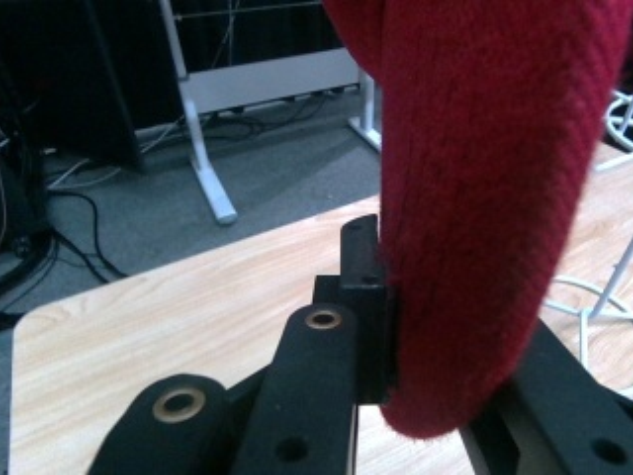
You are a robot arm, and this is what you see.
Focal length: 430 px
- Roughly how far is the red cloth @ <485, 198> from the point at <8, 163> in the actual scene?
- 170.5 cm
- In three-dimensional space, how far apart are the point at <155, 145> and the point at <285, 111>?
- 64.6 cm
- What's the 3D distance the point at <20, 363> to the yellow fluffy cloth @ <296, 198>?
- can't see any yellow fluffy cloth
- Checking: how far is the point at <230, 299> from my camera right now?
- 42.8 cm
